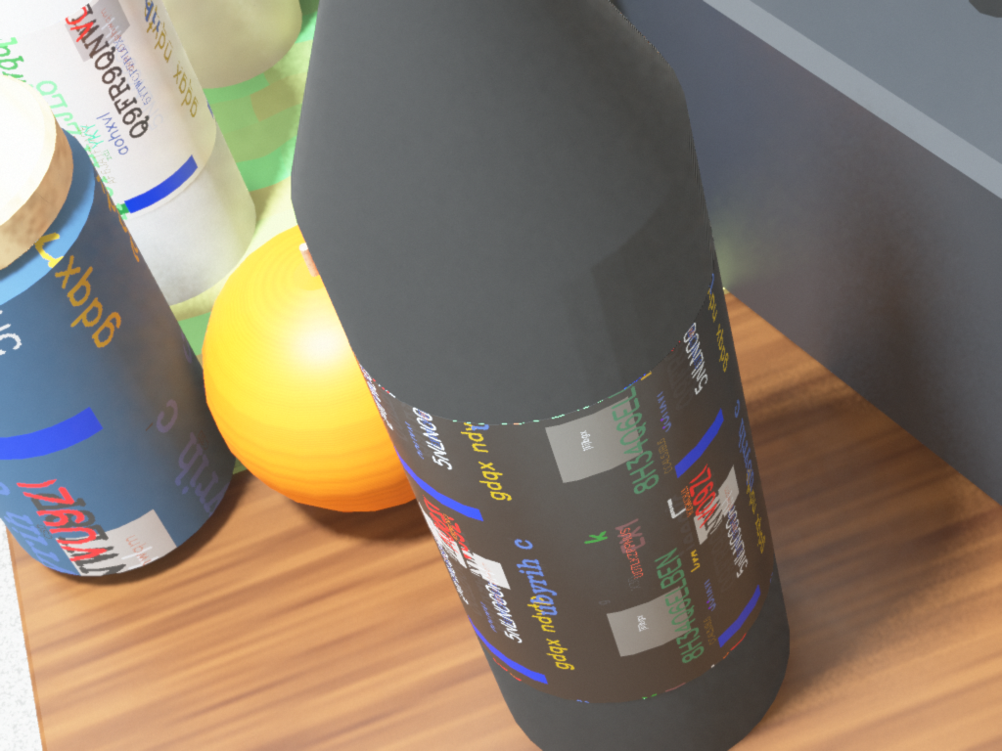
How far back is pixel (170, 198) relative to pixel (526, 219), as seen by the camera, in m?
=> 0.250 m
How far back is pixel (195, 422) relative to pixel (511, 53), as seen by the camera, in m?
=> 0.213 m
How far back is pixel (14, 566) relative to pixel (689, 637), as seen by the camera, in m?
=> 0.129 m
